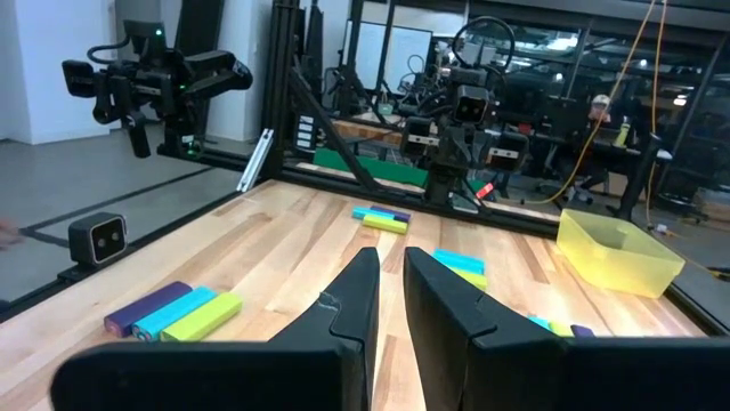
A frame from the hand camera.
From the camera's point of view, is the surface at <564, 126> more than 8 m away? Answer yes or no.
No
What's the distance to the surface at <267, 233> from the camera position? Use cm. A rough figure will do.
About 56 cm.
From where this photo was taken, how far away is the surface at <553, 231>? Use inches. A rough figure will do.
Roughly 29 in.
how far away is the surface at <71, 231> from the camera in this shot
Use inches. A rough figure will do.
About 15 in.
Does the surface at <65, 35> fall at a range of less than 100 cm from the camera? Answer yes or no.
No
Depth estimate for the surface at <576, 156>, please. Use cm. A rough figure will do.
Approximately 447 cm.
